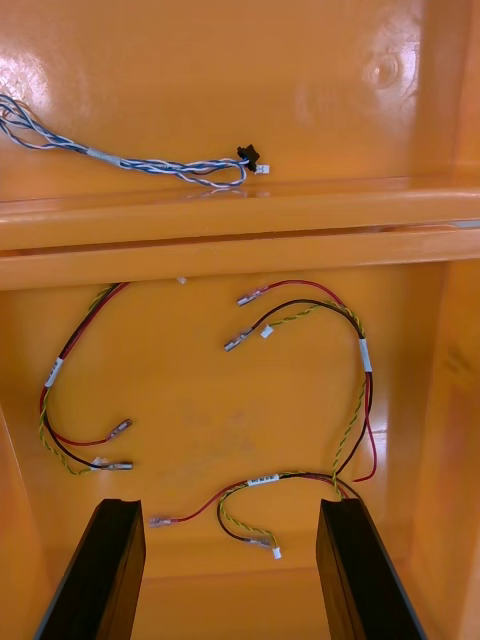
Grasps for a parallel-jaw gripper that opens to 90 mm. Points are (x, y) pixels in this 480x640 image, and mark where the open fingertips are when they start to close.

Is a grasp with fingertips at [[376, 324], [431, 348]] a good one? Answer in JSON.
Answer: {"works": false, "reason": "misses"}

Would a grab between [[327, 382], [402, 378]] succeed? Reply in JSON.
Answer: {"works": true}

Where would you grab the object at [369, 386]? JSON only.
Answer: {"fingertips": [[346, 399], [385, 397]]}

